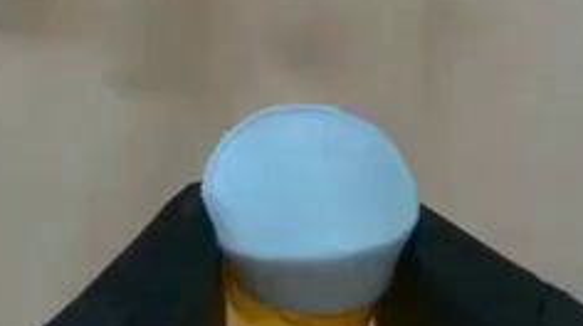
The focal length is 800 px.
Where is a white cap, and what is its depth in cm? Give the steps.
Pixel: (310, 188)
Edges: (208, 209), (418, 209)
Span in pixels = 418 - 208 = 210 px
Real span: about 2.4 cm
Depth = focal length * real span / span in pixels = 800 * 2.4 / 210 = 9.1 cm
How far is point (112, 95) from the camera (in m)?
0.219
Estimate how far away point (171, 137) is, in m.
0.207
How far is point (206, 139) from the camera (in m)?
0.205
